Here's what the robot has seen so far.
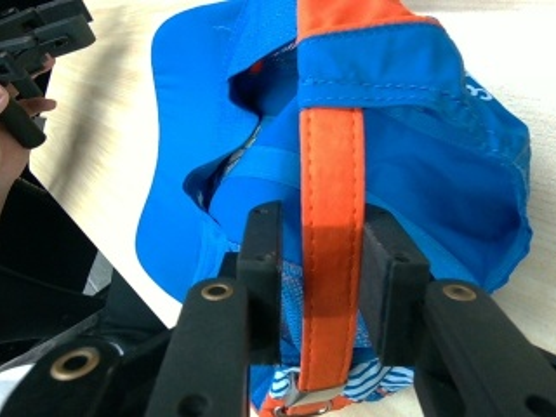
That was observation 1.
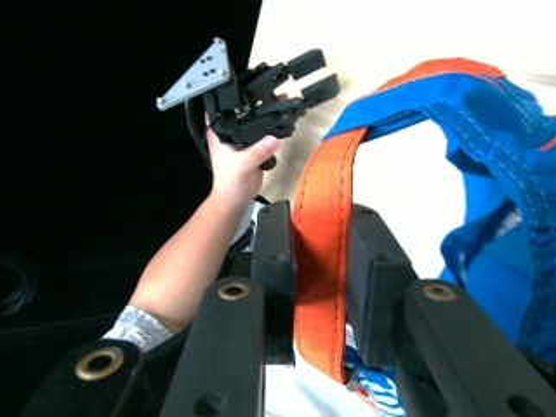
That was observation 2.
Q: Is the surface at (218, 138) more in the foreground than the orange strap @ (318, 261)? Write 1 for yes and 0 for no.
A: 0
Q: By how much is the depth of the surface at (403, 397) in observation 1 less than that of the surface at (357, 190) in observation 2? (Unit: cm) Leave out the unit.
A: 27
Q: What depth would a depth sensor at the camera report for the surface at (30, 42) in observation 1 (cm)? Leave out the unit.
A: 30
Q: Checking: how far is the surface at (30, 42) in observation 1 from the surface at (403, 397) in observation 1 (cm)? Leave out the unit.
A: 35
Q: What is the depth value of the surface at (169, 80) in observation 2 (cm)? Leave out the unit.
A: 115
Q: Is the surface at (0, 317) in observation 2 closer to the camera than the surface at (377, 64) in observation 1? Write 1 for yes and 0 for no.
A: 0
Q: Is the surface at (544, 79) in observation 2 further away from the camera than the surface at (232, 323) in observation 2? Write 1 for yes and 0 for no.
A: 1
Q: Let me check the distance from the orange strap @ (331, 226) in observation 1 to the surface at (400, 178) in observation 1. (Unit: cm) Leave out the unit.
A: 3
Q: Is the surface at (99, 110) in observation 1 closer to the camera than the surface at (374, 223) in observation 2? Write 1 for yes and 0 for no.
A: 0
